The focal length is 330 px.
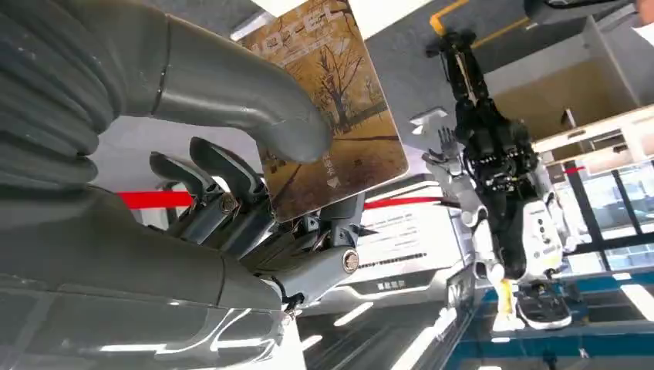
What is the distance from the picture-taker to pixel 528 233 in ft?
5.37

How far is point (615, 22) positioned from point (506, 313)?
75.58 inches

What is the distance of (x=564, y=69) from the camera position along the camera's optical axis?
7.563ft

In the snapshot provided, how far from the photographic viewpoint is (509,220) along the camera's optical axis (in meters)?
1.68

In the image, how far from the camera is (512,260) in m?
1.64

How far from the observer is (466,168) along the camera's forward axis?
177.1 centimetres

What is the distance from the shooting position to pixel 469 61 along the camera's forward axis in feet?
6.44

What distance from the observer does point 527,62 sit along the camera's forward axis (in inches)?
95.23

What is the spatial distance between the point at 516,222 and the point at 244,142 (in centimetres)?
212.7

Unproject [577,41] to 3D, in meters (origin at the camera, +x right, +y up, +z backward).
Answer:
(1.722, 1.012, -2.282)

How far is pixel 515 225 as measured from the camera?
1.66 metres

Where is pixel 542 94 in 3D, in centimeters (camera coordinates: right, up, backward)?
(152.7, 66.4, -235.4)

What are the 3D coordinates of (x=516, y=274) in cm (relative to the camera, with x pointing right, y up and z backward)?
(92.6, -43.0, -163.0)

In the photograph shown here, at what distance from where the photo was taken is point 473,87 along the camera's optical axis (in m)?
1.92

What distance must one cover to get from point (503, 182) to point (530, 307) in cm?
66.4
